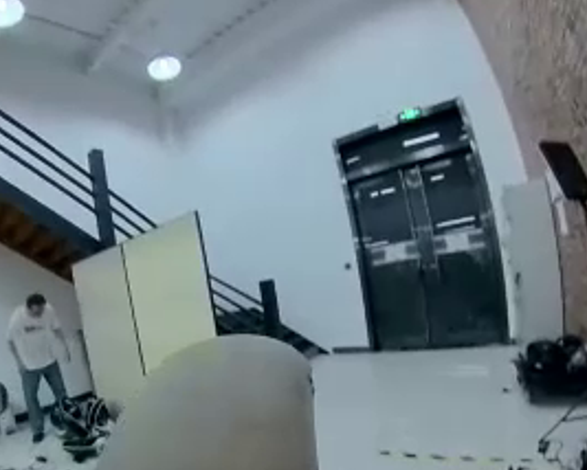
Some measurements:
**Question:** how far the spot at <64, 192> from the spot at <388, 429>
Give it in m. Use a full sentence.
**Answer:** In the real scene, the spot at <64, 192> and the spot at <388, 429> are separated by 4.13 metres, point to point.

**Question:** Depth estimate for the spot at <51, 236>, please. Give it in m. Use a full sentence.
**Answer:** The distance between the lens and the spot at <51, 236> is 3.29 metres.

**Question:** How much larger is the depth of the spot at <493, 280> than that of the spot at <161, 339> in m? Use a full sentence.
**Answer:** Subtracting the depth of the spot at <161, 339> from that of the spot at <493, 280> gives 1.89 metres.

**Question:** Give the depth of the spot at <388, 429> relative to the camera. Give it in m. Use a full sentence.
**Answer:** Along the camera's viewing axis, the spot at <388, 429> is 2.34 metres out.

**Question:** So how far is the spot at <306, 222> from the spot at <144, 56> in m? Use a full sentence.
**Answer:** Measured point to point, the spot at <306, 222> and the spot at <144, 56> are 4.29 metres apart.

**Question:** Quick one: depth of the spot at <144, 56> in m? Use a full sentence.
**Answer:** The estimated depth of the spot at <144, 56> from the camera is 5.70 metres.

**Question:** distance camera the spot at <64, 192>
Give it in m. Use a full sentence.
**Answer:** Looking through the camera, the spot at <64, 192> is about 3.36 metres away.

